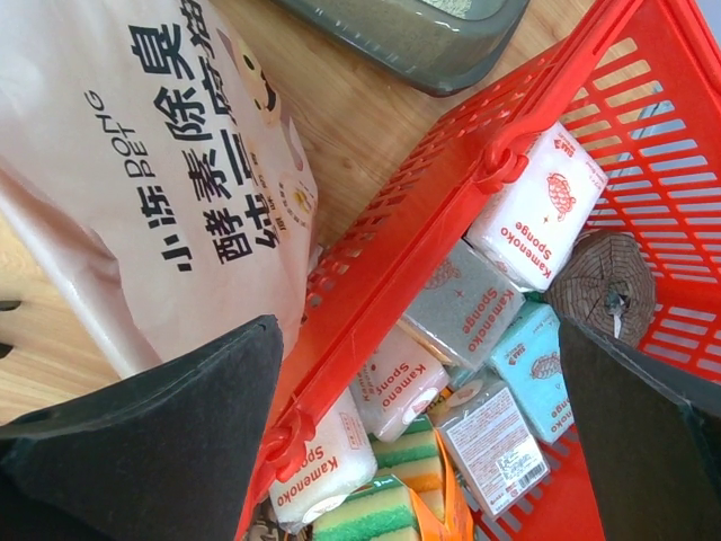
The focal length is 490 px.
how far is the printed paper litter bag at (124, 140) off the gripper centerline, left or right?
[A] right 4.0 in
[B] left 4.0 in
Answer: [B]
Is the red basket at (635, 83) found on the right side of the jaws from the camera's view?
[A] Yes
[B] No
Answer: [A]
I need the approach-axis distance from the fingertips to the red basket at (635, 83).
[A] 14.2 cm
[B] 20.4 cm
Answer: [B]
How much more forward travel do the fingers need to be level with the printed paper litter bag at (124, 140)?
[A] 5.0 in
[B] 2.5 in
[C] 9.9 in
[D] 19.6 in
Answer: [B]
